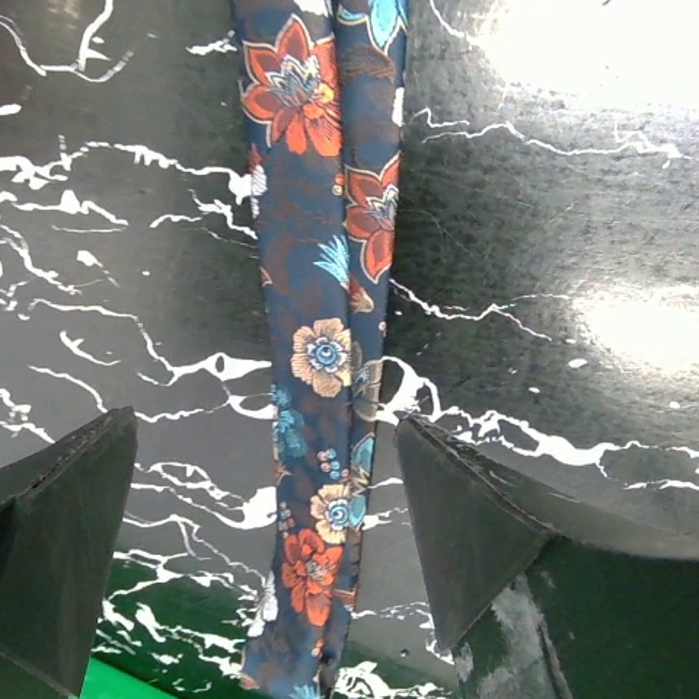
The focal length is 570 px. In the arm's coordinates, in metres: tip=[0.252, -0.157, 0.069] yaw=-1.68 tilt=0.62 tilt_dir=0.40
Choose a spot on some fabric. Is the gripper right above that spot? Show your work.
Fabric: pixel (321, 58)
Where the gripper would land: (309, 374)
Error right in the picture: about 0.002 m
Error up in the picture: about 0.092 m
Picture right, in the arm's axes = (cos(yaw), sin(yaw)) = (cos(-1.68), sin(-1.68)) = (-0.109, -0.994)
Picture up, in the arm's axes = (-sin(yaw), cos(yaw)) = (0.994, -0.109)
Move = error right * picture right + error up * picture up = 0.002 * (-0.109, -0.994) + 0.092 * (0.994, -0.109) = (0.091, -0.012) m
Target = tip + move = (0.252, -0.157) + (0.091, -0.012) = (0.343, -0.169) m
Distance to move = sqrt(0.091^2 + (-0.012)^2) = 0.092 m
Lined up (within 0.02 m)? 0.092 >= 0.02, so no
